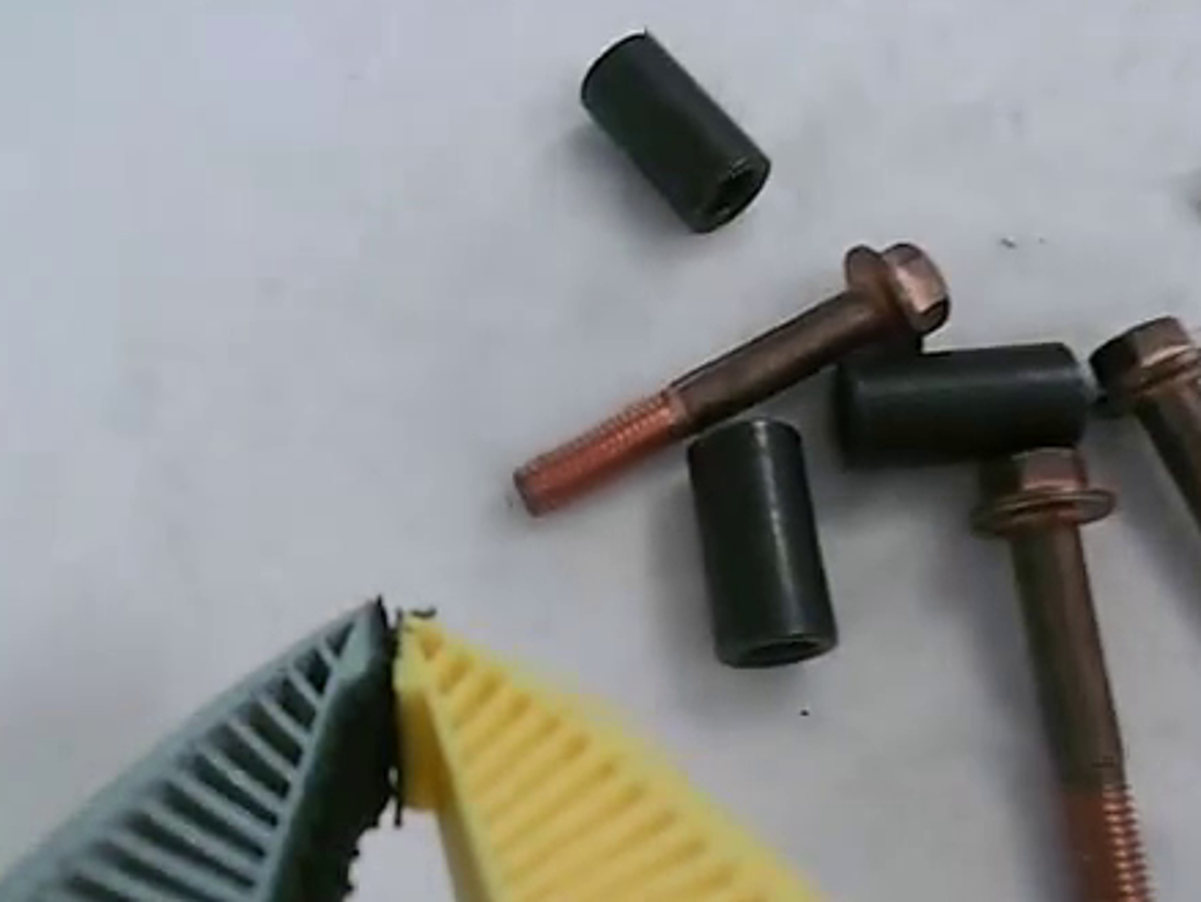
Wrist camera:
The bolt is how far from the camera?
A. 53 millimetres B. 200 millimetres C. 103 millimetres
B. 200 millimetres

How long is it, the sleeve?
A. 18 millimetres B. 4 millimetres C. 38 millimetres D. 9 millimetres
C. 38 millimetres

Would the sleeve make it through a 40 millimetres-wide passage?
A. Yes B. No
A. Yes

Estimate the camera's range to the sleeve.
A. 182 millimetres B. 716 millimetres C. 92 millimetres D. 361 millimetres
A. 182 millimetres

